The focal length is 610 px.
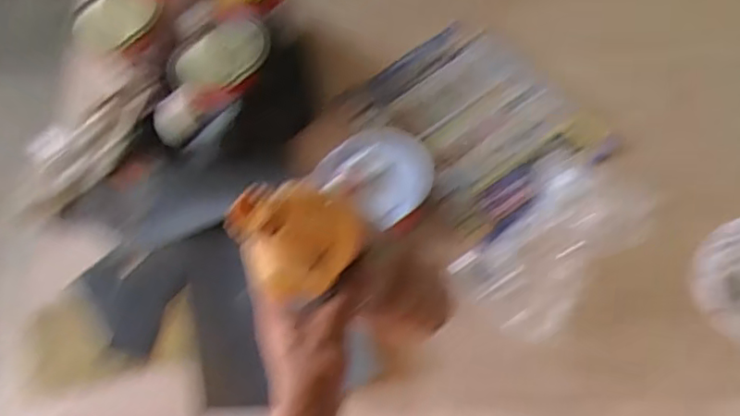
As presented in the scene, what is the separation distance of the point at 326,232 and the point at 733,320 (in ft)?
1.82

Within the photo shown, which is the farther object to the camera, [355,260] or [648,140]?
[648,140]

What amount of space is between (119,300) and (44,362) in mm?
118

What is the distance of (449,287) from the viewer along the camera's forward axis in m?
0.74

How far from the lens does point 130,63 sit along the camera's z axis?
34.85 inches

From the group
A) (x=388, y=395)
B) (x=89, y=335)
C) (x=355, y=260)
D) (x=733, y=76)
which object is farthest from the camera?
(x=733, y=76)

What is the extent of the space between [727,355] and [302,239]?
21.27 inches

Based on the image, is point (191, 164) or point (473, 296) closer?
point (473, 296)

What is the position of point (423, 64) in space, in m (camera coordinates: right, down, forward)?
(0.081, -0.218, 0.934)

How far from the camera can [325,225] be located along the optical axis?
42.6 centimetres

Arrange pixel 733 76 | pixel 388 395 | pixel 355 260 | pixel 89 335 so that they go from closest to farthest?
pixel 355 260, pixel 388 395, pixel 89 335, pixel 733 76

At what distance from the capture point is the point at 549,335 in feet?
2.37

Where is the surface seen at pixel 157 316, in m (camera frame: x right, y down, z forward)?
(-0.280, 0.143, 0.811)

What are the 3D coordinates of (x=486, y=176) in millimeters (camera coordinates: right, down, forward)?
(162, -44, 856)

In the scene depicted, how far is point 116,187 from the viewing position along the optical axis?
2.912 feet

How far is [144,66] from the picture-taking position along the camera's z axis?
89.3 centimetres

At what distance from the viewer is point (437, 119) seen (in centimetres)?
88.4

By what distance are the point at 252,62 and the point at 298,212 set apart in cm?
47.1

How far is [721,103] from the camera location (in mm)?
886

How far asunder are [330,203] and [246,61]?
18.03 inches

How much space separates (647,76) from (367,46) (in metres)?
0.42

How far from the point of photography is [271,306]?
453mm

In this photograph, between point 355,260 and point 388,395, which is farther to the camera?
point 388,395
